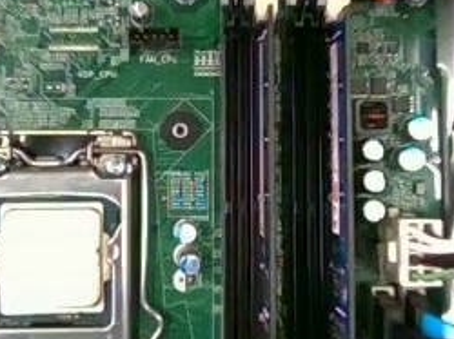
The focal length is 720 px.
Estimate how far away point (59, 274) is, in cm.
21.1
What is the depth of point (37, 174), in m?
0.213
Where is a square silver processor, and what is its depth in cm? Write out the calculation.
Location: (49, 243)
Endpoints: (49, 203), (49, 314)
Size in the image = 314 - 203 = 111 px
Physical size ≈ 3.2 cm
Distance from the camera = focal length × physical size / size in the image = 720 × 3.2 / 111 = 20.8 cm
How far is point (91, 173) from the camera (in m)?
0.214
